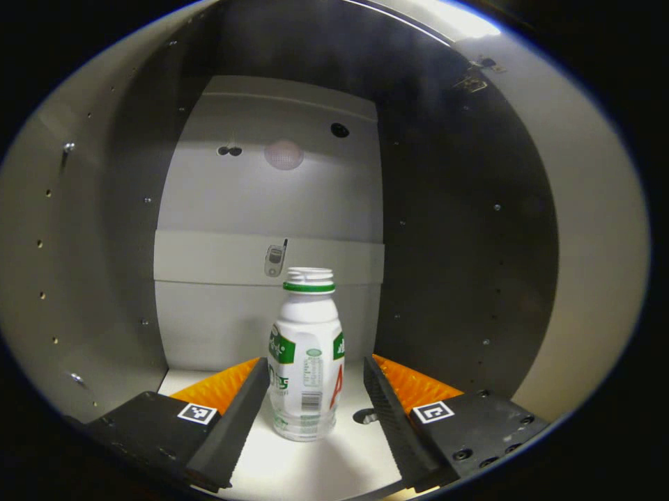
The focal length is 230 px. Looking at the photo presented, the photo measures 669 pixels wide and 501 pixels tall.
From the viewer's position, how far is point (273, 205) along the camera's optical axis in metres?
0.299

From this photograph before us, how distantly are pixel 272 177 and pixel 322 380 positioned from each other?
11.65 inches

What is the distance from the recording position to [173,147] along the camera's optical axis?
0.749ft

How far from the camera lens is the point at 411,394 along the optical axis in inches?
3.43

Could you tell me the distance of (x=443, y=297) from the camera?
256 millimetres

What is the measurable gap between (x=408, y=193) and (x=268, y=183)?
0.212m

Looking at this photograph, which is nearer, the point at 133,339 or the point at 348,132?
the point at 133,339

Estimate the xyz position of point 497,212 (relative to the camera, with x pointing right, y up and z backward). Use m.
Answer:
(0.175, 0.046, -0.188)

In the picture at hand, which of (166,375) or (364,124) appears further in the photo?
(364,124)

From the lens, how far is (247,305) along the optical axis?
27.7 centimetres

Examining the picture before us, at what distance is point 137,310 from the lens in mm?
164

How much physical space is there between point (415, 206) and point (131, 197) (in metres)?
0.361

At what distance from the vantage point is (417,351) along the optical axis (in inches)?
11.02

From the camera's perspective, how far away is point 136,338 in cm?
14.8

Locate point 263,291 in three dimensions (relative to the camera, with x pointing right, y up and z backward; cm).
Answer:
(-9.6, -6.3, -28.6)

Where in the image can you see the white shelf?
(323,473)

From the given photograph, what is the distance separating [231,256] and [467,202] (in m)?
0.306

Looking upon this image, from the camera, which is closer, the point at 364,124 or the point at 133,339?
the point at 133,339
